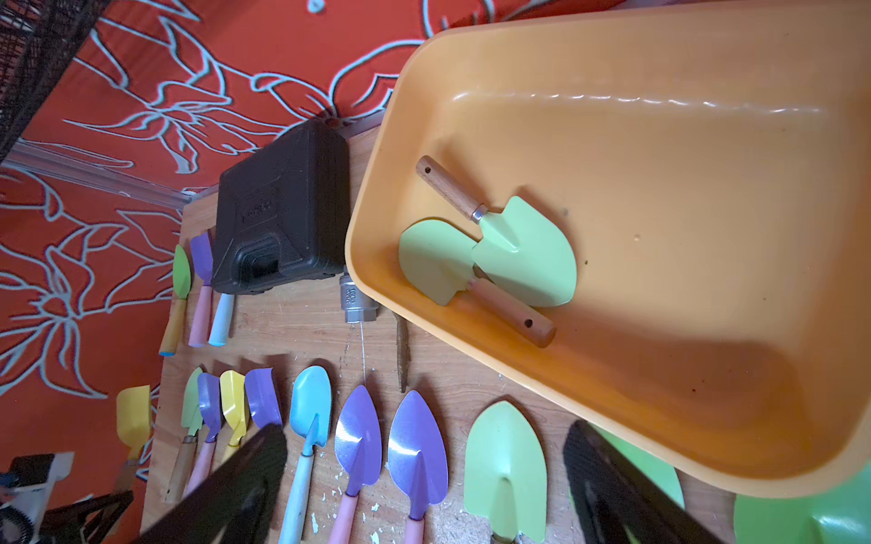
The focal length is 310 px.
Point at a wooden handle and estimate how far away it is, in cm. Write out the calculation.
Position in the image: (530, 323)
Edge pixels: (470, 280), (552, 339)
Size in pixels = sqrt((552 - 470)^2 + (339 - 280)^2) = 101 px
Actual size: about 8.8 cm
Depth = focal length * actual size / size in pixels = 310 * 8.8 / 101 = 27.0 cm
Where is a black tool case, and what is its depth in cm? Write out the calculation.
Position in the image: (286, 191)
Edge pixels: (280, 284), (284, 134)
Size in pixels = sqrt((284 - 280)^2 + (284 - 134)^2) = 150 px
Actual size: about 19.0 cm
Depth = focal length * actual size / size in pixels = 310 * 19.0 / 150 = 39.3 cm
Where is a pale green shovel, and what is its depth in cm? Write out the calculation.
Position in the image: (506, 473)
Edge pixels: (464, 471), (546, 471)
Size in pixels = 546 - 464 = 82 px
Actual size: about 7.3 cm
Depth = focal length * actual size / size in pixels = 310 * 7.3 / 82 = 27.6 cm
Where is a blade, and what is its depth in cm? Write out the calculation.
Position in the image: (201, 242)
Edge pixels: (199, 234), (205, 284)
Size in pixels = sqrt((205 - 199)^2 + (284 - 234)^2) = 50 px
Actual size: about 9.3 cm
Depth = focal length * actual size / size in pixels = 310 * 9.3 / 50 = 57.7 cm
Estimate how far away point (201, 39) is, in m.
0.342
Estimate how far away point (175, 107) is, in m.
0.444
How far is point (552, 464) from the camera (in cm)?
25.5
